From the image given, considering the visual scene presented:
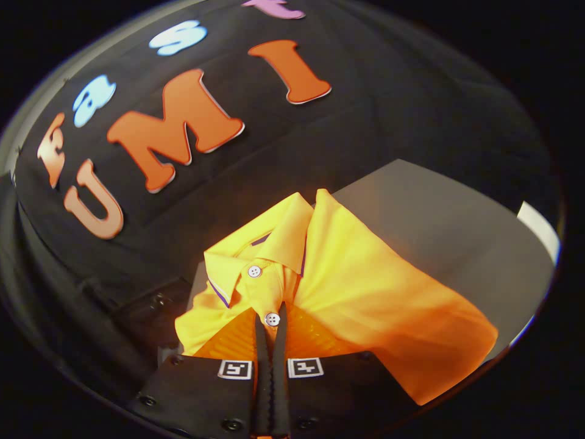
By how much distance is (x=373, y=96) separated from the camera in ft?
1.837

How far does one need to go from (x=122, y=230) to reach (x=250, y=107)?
27.19 inches

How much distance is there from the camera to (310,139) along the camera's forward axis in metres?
0.606

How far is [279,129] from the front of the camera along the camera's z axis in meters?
0.565

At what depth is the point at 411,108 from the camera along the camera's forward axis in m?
0.598

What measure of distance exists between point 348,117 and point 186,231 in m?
0.752

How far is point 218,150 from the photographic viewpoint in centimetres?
54.3

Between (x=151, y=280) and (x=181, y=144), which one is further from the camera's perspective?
(x=151, y=280)

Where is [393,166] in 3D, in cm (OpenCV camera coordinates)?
(16.5, -9.8, 27.6)

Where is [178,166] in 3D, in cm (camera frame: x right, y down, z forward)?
(-35.6, -19.8, 52.4)

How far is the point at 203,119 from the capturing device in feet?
1.582

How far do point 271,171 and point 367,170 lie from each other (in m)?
0.377

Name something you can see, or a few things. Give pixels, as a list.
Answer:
- yellow shirt (358,292)

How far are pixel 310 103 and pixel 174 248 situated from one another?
777 mm

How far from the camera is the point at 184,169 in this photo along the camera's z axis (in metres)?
0.535

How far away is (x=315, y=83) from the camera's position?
1.660ft

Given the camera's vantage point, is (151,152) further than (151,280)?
No

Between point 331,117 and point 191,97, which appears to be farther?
point 331,117
